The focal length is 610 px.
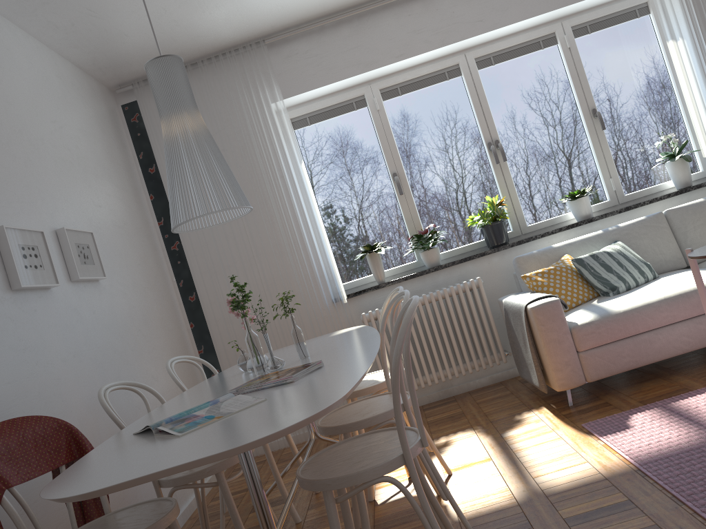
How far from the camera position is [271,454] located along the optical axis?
2945 mm

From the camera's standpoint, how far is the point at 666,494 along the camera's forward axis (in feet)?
6.87

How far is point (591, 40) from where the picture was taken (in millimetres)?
4657

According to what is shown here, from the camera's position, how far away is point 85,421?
2800mm

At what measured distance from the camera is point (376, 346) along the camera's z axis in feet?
7.07

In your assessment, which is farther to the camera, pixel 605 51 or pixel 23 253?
pixel 605 51

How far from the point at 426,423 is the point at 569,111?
2.61 metres

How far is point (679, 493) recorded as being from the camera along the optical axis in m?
2.05

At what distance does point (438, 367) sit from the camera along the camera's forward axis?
4.24m

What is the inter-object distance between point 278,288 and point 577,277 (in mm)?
2032

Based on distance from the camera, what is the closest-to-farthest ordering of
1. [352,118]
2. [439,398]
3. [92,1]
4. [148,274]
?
[92,1], [148,274], [439,398], [352,118]

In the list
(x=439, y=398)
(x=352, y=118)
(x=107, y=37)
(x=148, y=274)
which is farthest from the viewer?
(x=352, y=118)

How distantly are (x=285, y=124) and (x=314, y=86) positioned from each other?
0.36 meters

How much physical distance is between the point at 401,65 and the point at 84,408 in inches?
127

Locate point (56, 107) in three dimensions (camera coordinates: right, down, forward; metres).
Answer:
(-1.71, -0.96, 3.52)

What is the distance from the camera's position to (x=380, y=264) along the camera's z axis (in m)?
4.48

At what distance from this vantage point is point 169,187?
210 centimetres

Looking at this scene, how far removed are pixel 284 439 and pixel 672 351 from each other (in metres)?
2.61

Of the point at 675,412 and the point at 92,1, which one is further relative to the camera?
the point at 92,1

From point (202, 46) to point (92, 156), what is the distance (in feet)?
3.76

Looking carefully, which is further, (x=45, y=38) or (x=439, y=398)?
(x=439, y=398)

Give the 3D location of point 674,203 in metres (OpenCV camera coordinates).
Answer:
(2.31, -0.51, 4.38)

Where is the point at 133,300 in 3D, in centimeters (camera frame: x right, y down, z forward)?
(-134, 16, 374)
